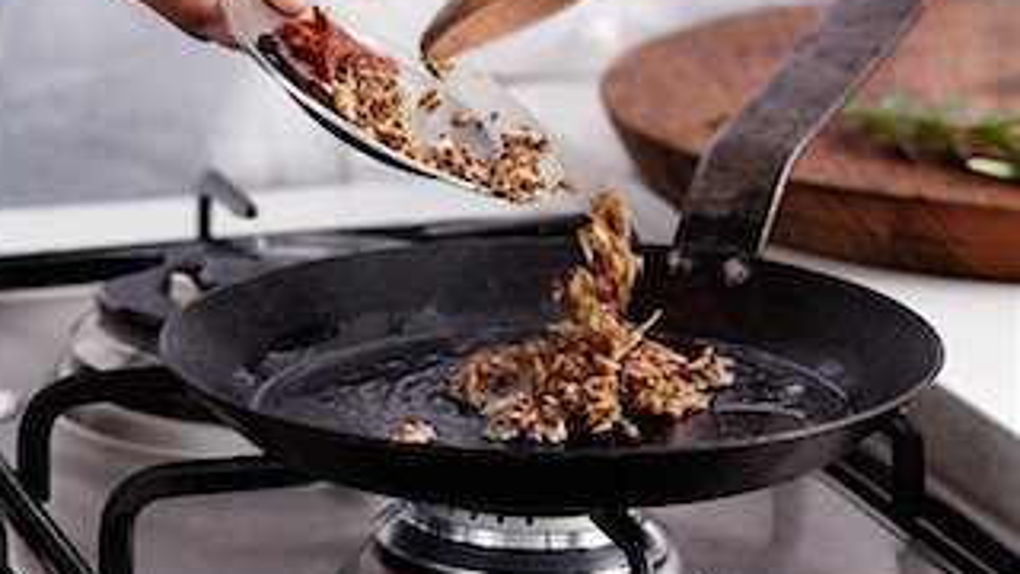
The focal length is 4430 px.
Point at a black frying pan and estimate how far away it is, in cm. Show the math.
Position in the image: (495, 288)
Opposite edges: (240, 428), (903, 307)
Size in the image = √((903 − 240)² + (428 − 307)²) = 674 px
Physical size ≈ 18.0 cm
Depth = focal length × physical size / size in the image = 4430 × 18.0 / 674 = 118.3 cm
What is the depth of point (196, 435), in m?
1.19
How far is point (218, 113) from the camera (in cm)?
153.9
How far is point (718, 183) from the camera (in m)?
1.25
